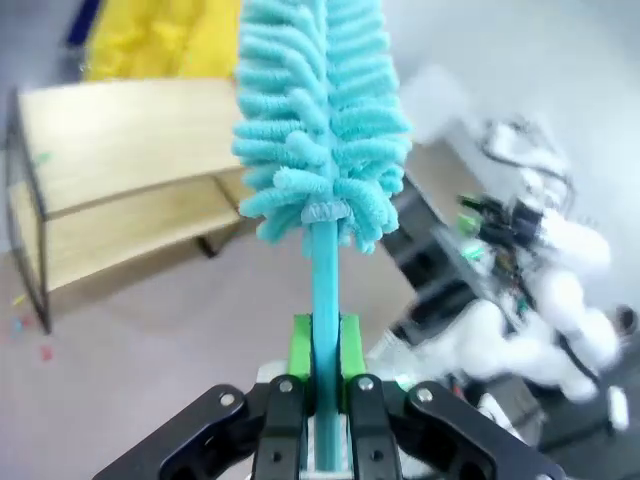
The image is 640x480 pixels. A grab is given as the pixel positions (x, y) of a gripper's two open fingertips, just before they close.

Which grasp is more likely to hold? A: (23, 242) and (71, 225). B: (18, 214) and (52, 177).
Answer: B

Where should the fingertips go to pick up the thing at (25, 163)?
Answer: [[18, 190], [48, 183]]

